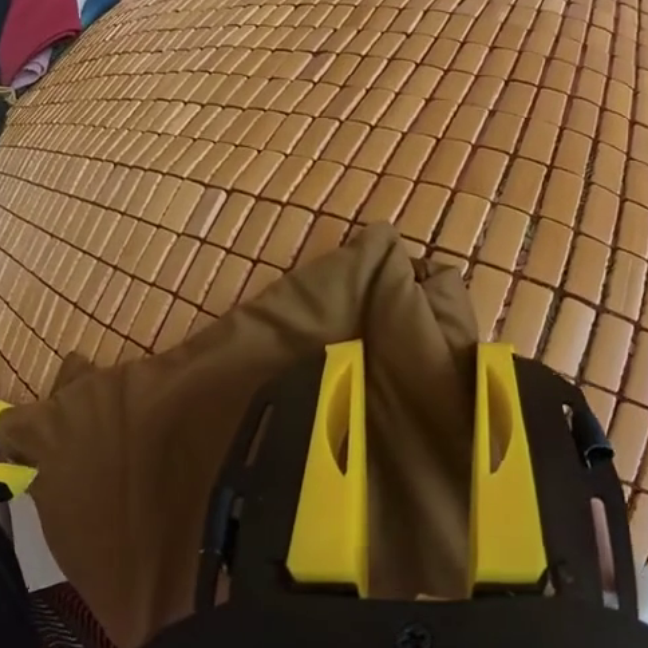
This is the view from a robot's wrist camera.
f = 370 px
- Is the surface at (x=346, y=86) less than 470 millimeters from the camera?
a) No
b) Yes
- b
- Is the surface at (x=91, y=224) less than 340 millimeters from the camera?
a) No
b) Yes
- b
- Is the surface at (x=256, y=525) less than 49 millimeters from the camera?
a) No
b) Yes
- a
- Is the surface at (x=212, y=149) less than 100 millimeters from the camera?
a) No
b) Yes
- a
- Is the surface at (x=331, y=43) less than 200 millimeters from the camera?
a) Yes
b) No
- b
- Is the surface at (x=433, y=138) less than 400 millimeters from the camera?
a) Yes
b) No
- a
